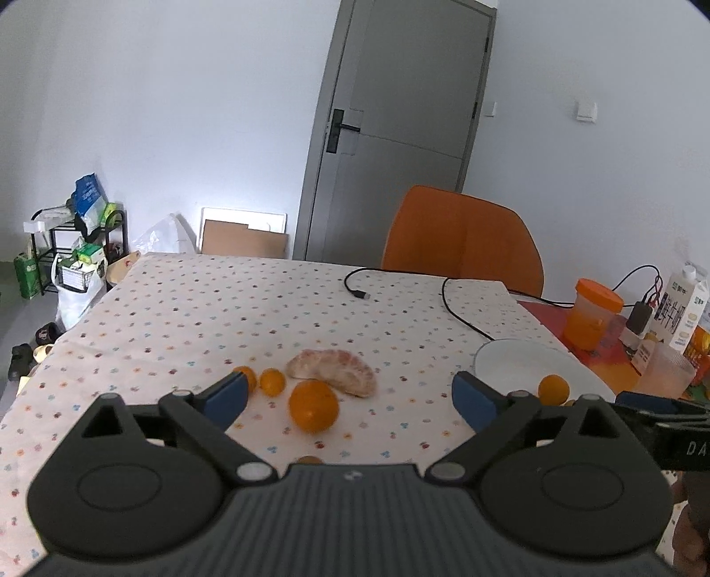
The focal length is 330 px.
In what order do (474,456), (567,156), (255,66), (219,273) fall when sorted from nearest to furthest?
(474,456)
(219,273)
(567,156)
(255,66)

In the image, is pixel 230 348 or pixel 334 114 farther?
pixel 334 114

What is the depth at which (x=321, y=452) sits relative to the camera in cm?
23.9

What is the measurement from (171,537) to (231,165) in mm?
1780

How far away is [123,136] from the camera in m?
1.325

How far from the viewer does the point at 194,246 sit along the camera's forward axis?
161.9 centimetres

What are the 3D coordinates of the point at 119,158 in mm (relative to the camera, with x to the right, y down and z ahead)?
(-1292, -767, 1372)

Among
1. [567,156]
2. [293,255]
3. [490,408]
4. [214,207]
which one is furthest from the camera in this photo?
[293,255]

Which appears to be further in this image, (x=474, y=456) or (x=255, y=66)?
(x=255, y=66)

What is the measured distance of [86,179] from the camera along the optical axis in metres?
1.237

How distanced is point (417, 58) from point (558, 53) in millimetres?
771

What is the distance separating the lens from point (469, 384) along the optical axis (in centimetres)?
12.3

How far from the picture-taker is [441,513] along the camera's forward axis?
46mm

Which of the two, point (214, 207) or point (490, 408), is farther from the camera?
point (214, 207)

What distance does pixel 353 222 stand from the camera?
179.3 centimetres

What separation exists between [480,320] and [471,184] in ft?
4.767

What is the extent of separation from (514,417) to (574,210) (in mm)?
1251

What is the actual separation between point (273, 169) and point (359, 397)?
1560 millimetres

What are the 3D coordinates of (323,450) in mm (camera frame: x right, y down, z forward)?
(-23, 121, 241)

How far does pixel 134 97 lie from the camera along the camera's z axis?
1242 millimetres

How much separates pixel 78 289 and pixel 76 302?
0.066 m

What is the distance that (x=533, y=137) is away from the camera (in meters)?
1.194

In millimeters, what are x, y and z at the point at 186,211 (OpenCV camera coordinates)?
(-906, -465, 1599)
